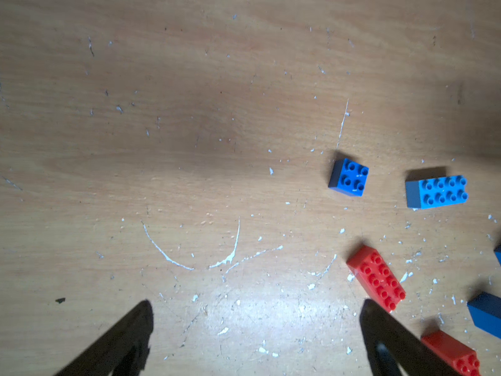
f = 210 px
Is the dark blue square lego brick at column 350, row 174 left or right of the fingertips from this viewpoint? right
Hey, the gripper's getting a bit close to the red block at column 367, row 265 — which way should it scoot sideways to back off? left
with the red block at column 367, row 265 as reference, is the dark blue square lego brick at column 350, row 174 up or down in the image up
